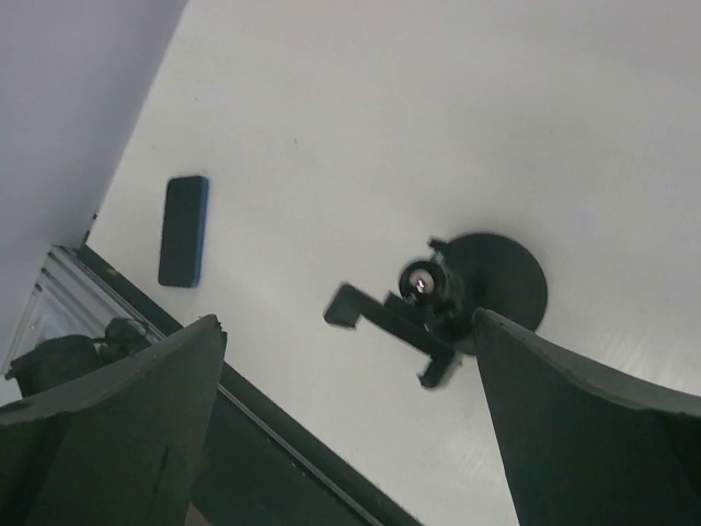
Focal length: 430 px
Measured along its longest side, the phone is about 5.7 in.
